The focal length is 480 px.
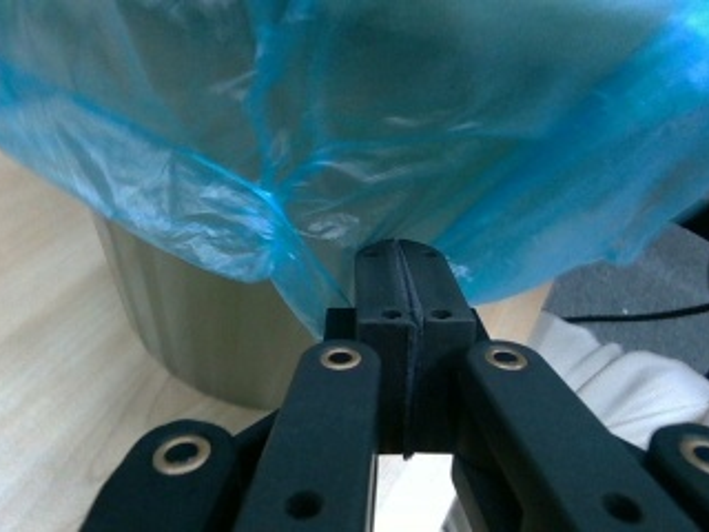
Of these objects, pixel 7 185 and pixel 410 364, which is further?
pixel 7 185

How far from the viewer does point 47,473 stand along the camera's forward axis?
182 millimetres

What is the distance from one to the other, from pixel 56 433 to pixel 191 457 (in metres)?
0.171

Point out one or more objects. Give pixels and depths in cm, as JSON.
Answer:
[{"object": "round beige waste bin", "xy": [202, 333], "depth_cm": 18.3}]

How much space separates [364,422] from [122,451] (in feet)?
0.570

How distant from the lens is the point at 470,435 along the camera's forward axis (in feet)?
0.250

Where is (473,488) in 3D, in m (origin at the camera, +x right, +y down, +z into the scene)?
(0.018, 0.034, 0.074)

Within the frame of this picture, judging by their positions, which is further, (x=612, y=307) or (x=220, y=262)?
(x=612, y=307)

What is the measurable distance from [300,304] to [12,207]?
0.208 metres

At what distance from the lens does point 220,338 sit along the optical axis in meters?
0.182

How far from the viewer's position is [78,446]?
0.191 m

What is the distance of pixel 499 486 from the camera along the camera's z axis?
7.1cm

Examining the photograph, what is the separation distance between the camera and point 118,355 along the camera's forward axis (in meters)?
0.218

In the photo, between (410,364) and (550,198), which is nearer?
(410,364)

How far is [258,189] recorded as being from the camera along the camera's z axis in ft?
0.415

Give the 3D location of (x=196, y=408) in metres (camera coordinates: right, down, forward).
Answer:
(-0.071, 0.064, 0.213)

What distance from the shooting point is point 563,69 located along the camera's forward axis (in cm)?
10.3

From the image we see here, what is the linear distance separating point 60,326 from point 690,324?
1.367m
